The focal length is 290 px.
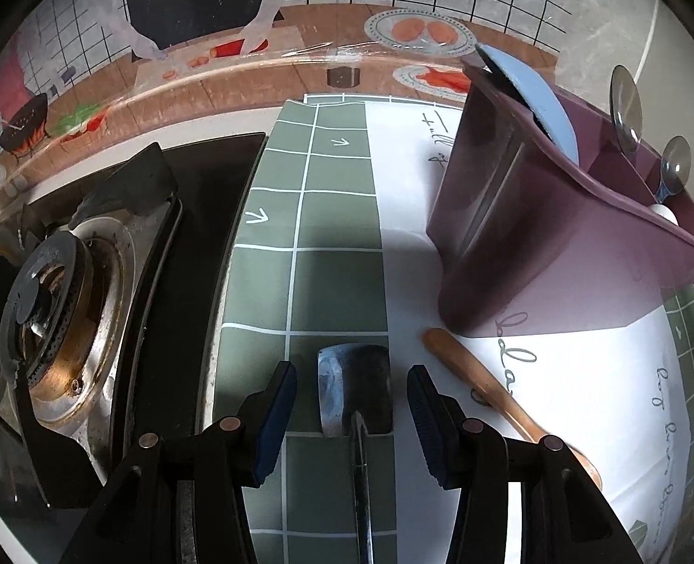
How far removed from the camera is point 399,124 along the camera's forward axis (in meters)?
0.241

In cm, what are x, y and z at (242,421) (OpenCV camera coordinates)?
(-3.2, 4.2, 7.5)

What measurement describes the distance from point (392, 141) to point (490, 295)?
17.7 centimetres

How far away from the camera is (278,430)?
0.085m

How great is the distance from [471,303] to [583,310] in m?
0.064

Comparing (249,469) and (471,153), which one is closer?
(249,469)

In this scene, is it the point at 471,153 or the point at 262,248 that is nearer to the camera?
the point at 471,153

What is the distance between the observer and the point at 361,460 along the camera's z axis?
0.105 metres

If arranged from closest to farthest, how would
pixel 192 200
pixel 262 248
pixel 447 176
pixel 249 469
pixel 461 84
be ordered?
pixel 249 469, pixel 447 176, pixel 262 248, pixel 192 200, pixel 461 84

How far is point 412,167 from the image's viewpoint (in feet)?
0.673

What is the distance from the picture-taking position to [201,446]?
6.2 cm

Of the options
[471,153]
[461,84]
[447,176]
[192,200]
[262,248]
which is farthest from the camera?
[461,84]

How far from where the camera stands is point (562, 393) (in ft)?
0.386

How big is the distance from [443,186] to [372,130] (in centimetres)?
13.3

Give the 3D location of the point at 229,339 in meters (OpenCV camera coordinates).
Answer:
(-0.056, 0.027, 0.126)

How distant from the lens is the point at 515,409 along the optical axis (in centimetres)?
11.5

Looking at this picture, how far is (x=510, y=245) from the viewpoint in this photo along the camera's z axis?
0.263 feet

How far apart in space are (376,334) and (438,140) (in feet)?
0.645

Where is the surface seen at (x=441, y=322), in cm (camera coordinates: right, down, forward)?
(4.9, 2.0, 14.1)

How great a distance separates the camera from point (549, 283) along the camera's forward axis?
8.2cm

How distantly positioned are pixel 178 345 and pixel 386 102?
29.1cm

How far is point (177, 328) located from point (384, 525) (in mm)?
139

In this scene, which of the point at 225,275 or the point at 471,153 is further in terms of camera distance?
the point at 225,275
